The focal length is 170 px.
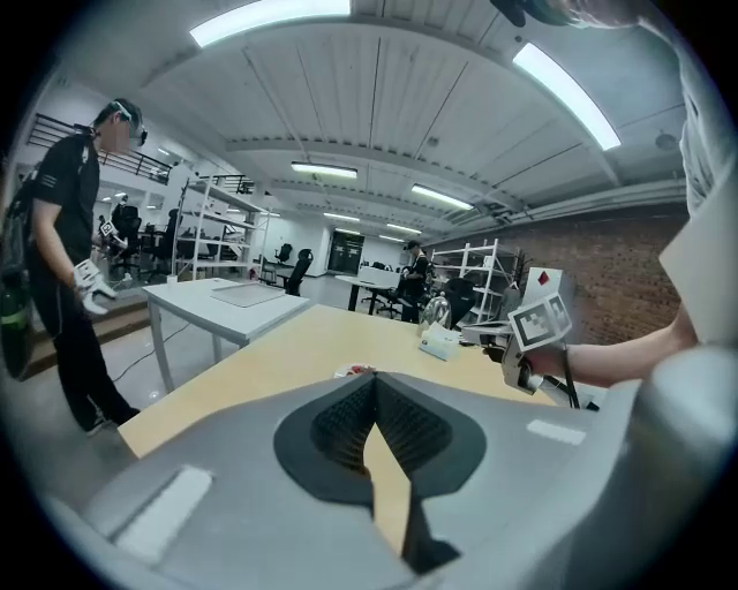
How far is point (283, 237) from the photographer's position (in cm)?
496.9

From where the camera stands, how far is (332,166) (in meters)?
2.460

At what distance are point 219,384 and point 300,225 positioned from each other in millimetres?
5499

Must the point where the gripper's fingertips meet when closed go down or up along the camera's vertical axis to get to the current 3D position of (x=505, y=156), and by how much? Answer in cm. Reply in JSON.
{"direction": "up", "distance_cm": 183.9}

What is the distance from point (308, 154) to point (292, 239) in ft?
10.152

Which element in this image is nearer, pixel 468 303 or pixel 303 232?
pixel 468 303

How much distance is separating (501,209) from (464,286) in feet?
9.490

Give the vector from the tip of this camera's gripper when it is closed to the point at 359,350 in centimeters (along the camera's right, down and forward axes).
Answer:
(-5.1, 16.3, 47.7)

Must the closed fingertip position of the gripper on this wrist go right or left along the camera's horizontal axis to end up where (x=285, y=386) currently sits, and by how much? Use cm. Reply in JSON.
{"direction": "left", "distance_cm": 20.4}

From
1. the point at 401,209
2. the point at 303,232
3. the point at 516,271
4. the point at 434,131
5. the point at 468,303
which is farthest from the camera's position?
the point at 303,232

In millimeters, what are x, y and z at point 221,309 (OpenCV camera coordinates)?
(-641, 87, 609)

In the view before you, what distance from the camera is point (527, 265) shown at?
251.5 centimetres

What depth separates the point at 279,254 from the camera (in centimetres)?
500.5

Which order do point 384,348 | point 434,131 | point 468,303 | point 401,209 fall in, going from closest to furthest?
point 384,348 → point 468,303 → point 434,131 → point 401,209

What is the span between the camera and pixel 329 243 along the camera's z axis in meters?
5.304

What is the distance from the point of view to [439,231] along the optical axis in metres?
4.883

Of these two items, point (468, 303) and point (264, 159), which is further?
point (264, 159)

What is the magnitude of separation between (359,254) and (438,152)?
11.901ft

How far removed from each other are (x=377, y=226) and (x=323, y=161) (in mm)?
2518

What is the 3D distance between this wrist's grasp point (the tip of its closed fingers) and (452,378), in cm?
51.4

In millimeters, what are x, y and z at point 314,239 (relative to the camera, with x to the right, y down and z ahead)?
(-1736, -1526, 5029)

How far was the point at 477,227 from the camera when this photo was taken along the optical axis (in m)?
3.992

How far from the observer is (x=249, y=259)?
367.3cm

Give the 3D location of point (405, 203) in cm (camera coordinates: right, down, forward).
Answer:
(88.0, -223.6, 421.0)

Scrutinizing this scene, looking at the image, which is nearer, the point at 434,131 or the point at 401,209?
the point at 434,131

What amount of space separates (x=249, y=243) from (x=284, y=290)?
3.600m

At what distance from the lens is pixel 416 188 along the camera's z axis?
2.660 metres
